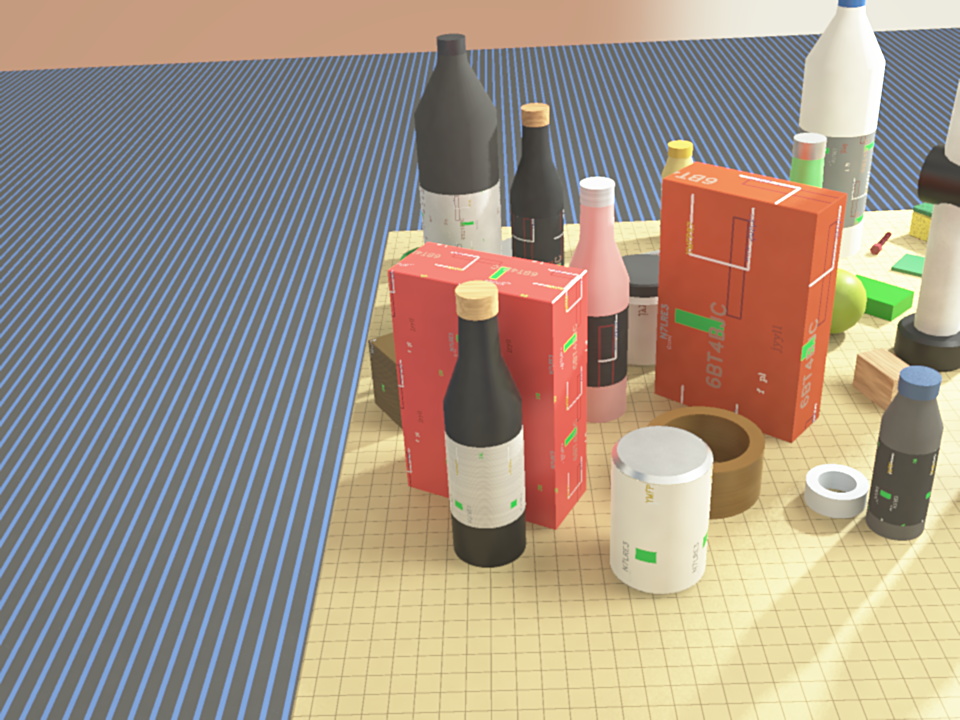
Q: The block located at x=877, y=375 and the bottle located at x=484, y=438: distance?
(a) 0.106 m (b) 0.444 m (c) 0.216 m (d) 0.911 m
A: b
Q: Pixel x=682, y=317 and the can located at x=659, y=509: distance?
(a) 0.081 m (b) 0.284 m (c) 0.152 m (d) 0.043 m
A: b
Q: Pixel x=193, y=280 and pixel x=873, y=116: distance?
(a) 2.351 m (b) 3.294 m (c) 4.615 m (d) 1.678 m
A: a
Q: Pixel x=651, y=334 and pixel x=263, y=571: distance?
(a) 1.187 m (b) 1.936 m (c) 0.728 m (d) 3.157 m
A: a
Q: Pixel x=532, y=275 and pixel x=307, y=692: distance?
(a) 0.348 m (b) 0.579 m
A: a
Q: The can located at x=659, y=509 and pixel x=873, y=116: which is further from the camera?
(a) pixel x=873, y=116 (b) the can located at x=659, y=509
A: a
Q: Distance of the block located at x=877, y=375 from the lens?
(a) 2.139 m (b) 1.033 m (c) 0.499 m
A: b
